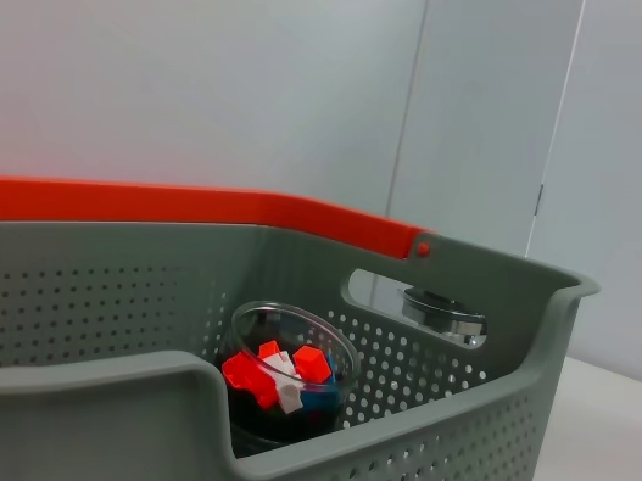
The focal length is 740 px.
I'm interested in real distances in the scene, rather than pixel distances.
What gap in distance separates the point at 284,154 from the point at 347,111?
7.8 centimetres

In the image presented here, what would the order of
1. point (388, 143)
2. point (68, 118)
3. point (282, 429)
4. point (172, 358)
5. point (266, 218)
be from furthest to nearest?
point (388, 143) > point (266, 218) > point (68, 118) > point (282, 429) > point (172, 358)

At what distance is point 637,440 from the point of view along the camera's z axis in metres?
0.704

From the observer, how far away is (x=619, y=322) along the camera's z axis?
93.0 cm

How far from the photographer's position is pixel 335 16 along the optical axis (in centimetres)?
57.3

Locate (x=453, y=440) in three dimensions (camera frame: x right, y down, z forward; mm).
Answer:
(52, 79, 294)

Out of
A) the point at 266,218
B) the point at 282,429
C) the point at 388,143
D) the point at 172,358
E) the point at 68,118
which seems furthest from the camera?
the point at 388,143

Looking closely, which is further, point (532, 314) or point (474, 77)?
point (474, 77)

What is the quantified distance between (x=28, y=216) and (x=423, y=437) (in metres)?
0.252

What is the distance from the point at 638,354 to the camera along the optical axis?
91.7 cm

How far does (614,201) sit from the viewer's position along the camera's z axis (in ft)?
3.044

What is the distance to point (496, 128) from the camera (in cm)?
82.7

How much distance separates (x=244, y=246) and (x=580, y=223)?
22.97 inches

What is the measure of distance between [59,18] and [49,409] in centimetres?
30.8

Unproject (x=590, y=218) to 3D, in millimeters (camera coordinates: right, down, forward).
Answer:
(343, -28, 949)

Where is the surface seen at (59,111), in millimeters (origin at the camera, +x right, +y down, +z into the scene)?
(-148, -73, 424)

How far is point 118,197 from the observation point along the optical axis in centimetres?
44.6

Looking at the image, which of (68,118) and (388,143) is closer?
(68,118)

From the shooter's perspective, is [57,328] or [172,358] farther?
[57,328]

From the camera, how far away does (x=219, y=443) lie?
0.191 metres

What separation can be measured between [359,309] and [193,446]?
1.053 ft

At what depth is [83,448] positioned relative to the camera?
169mm

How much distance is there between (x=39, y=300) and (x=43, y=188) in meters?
0.065
